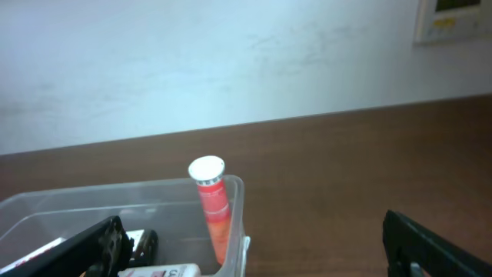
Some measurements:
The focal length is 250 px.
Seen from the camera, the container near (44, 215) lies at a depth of 34.3 centimeters.
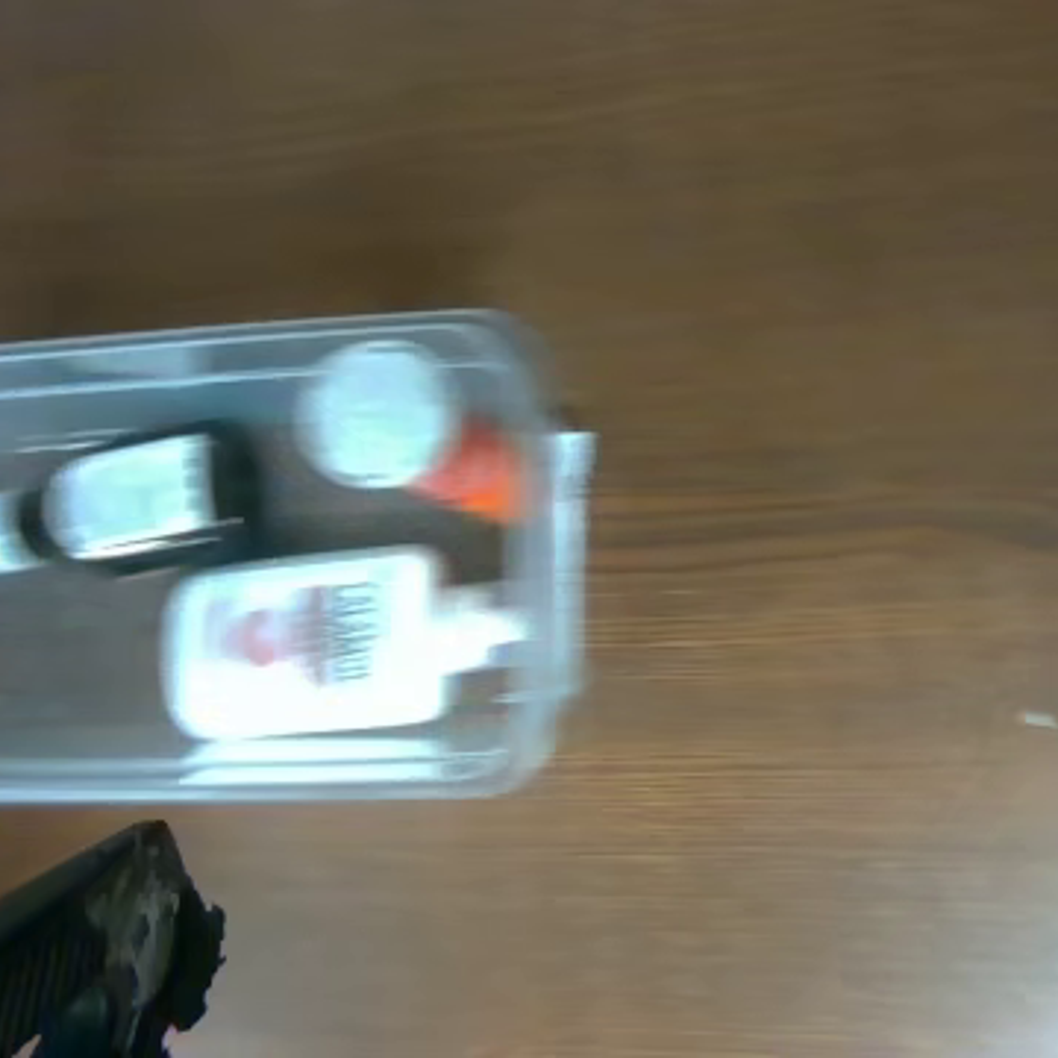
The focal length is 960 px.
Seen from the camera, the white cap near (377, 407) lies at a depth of 22.2 centimeters.
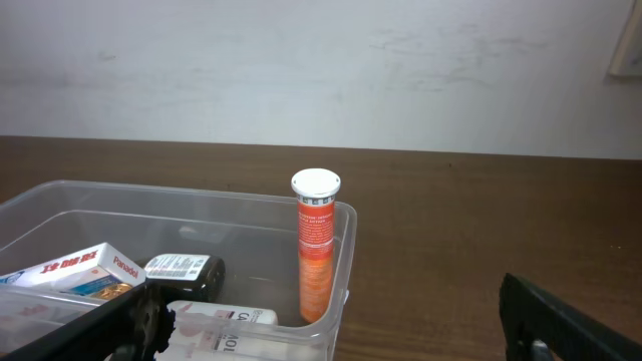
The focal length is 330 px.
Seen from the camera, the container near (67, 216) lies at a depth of 34.0 centimeters.
